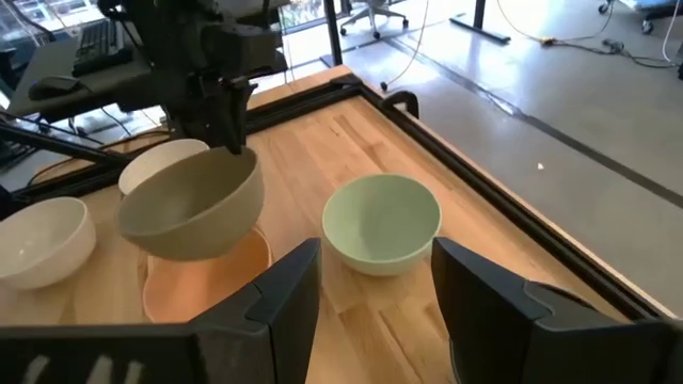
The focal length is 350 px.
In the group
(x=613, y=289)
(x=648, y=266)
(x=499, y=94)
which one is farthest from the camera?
(x=499, y=94)

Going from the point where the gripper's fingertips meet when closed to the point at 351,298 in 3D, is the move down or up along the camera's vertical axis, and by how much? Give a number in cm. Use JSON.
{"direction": "down", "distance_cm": 11.5}

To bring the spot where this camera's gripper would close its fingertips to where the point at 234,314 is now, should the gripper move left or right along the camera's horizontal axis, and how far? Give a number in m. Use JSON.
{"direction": "left", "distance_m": 0.031}

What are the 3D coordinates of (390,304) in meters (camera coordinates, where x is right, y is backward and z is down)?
(0.052, -0.428, 0.138)

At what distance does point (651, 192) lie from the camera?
1.59m

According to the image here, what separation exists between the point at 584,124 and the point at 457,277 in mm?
2403

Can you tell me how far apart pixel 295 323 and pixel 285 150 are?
64.1cm

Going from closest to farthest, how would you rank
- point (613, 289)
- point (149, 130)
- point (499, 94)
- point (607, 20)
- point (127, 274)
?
point (613, 289), point (127, 274), point (149, 130), point (499, 94), point (607, 20)

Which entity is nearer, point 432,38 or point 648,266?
point 648,266

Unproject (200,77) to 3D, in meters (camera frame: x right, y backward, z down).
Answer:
(-0.144, -0.337, -0.113)

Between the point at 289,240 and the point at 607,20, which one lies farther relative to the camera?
the point at 607,20

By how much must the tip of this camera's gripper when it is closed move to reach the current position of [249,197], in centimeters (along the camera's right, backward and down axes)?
(-10.4, -22.1, -1.4)

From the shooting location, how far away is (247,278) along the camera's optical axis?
461 mm

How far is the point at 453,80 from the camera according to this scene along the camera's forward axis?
2.62 metres

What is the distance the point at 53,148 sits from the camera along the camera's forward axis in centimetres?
61.2

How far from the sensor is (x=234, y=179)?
1.333 feet

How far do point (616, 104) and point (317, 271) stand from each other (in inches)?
105.91

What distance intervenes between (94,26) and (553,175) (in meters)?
2.09

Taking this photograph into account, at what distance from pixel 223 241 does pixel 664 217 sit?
188.0 centimetres

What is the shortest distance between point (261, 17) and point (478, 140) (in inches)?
58.17

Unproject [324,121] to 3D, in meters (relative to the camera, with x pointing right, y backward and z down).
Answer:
(-0.050, -0.757, -0.156)

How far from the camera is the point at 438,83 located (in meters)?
2.63

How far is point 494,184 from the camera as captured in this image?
53.4 centimetres

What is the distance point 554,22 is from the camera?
3.10 metres

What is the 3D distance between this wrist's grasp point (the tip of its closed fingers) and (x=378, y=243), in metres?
0.39

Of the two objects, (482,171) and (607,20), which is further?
(607,20)

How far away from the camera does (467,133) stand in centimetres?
211.3
